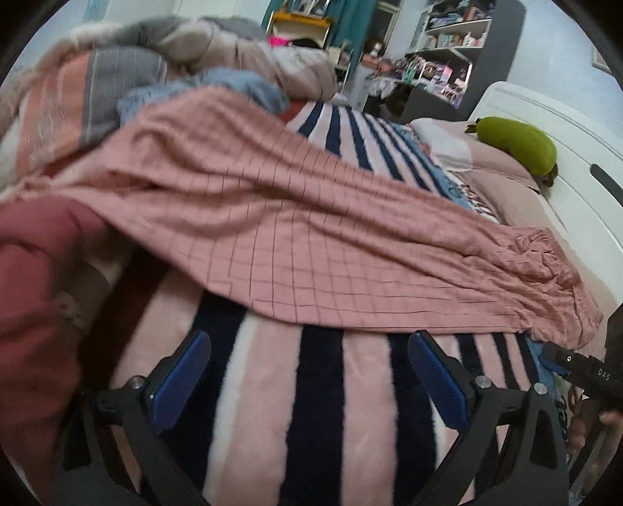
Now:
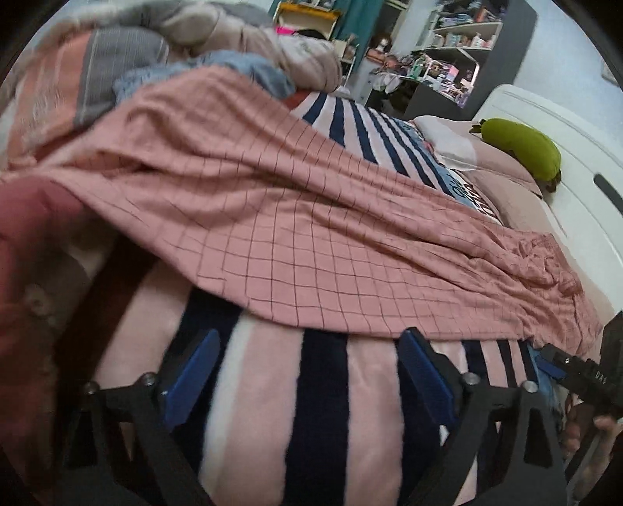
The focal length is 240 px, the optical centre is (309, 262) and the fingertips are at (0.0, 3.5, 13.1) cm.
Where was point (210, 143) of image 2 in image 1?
[213, 160]
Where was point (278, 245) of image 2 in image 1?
[278, 252]
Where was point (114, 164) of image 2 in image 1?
[125, 183]
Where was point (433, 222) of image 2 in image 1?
[425, 224]
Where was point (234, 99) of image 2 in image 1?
[232, 117]
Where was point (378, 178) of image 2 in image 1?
[372, 185]
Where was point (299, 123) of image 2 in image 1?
[294, 138]
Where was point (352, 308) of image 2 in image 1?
[347, 306]
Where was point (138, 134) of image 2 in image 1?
[145, 154]
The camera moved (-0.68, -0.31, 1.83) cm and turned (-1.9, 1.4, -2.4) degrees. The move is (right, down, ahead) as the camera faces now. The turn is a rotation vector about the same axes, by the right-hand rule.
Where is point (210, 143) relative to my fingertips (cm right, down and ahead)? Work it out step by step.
In image 1: (213, 160)
Lens distortion: too large to triangulate
Estimated depth ~ 19.5 cm
Right of the camera ~ -9.4 cm
Down from the camera ~ -11.4 cm
Offset = (right, down, depth) - fingertips = (-9.4, -11.4, 19.5) - (0.0, 3.5, 13.1) = (-9.4, -14.9, 6.4) cm
Between the fingers? no
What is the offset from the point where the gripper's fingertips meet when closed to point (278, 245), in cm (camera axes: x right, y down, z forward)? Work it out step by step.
In image 1: (278, 252)
Lens distortion: small
Corrected for the turn = (278, 252) rotated by (1.9, -1.4, 2.4) degrees = (273, 243)
Shift in x = 273 - 278 = -5 px, too small to triangulate
Estimated depth ~ 17.4 cm
Right of the camera = (x - centre x) * depth / focal length = (278 - 309) * 17.4 / 240 = -2.2 cm
Down from the camera = (y - centre y) * depth / focal length = (245 - 262) * 17.4 / 240 = -1.2 cm
Offset = (right, down, depth) - fingertips = (-2.2, -1.2, 17.4) - (0.0, 3.5, 13.1) = (-2.2, -4.7, 4.3) cm
Between the fingers? no
